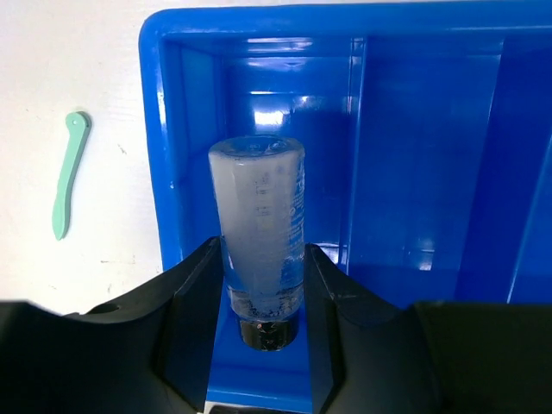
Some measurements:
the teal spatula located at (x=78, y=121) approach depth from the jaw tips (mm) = 113
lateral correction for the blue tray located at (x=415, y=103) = right
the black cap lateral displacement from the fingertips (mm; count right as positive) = 6
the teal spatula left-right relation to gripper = left
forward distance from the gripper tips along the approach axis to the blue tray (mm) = 96
